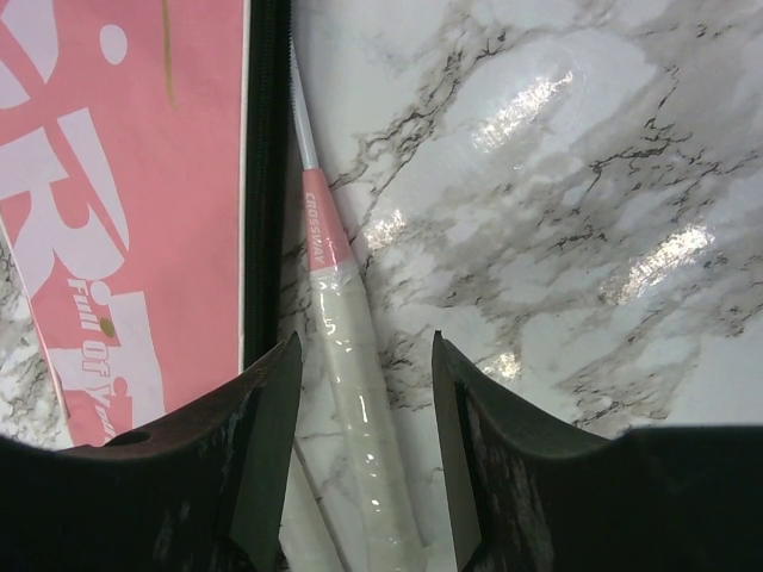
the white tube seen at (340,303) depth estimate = 21.3 cm
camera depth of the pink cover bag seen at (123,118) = 21.0 cm
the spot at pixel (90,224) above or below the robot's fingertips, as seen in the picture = above
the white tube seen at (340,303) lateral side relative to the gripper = left
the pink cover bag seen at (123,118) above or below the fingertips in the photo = above
